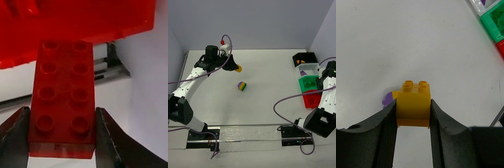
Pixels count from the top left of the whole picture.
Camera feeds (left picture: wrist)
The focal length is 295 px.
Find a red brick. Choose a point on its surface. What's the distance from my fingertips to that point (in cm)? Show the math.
Where the fingertips would meet: pixel (62, 113), depth: about 14.9 cm
Red brick: pixel (63, 90), depth: about 14.4 cm
Forward = object depth - fingertip depth = 14.4 - 14.9 = -0.5 cm
Right of the fingertips: about 0.1 cm
Down from the fingertips: about -1.2 cm
Straight-line distance = sqrt(forward^2 + right^2 + down^2) = sqrt((-0.5)^2 + 0.1^2 + (-1.2)^2) = 1.3 cm
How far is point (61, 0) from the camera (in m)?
0.280
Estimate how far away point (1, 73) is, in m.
0.333
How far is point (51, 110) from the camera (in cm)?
13.8
